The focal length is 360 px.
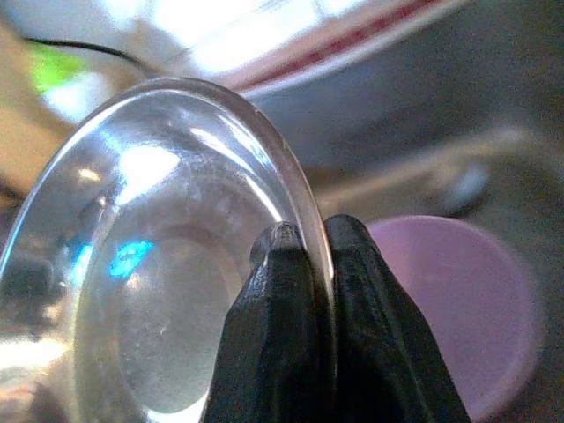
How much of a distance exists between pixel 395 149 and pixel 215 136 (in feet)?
0.86

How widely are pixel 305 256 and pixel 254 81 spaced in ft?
0.99

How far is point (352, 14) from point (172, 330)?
325 millimetres

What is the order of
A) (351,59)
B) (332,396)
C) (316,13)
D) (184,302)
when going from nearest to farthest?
(332,396), (184,302), (351,59), (316,13)

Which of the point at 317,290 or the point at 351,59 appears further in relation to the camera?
the point at 351,59

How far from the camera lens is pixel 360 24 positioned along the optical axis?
12.30 inches

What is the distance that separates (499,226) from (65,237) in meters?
0.31

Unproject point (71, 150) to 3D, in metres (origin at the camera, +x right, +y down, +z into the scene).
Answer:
(-0.094, -0.026, 0.158)

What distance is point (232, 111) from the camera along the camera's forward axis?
0.332 ft

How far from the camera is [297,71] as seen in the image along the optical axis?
31.2 centimetres

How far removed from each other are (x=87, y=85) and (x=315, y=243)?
33.0cm

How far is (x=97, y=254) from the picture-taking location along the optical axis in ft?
0.55

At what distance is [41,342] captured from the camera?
16.1cm

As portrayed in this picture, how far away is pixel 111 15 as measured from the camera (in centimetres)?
37.3

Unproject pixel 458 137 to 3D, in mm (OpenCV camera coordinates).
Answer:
(165, -65, 328)

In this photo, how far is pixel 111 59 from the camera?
1.268 feet

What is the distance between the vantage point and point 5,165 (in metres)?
0.32

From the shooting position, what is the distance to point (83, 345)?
0.16 metres

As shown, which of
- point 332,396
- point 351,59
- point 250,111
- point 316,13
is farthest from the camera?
point 316,13

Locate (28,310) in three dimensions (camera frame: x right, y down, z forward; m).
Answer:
(-0.118, 0.048, 0.163)

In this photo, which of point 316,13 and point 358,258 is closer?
point 358,258

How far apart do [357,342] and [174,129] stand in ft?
0.35

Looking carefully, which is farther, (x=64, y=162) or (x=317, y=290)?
(x=64, y=162)
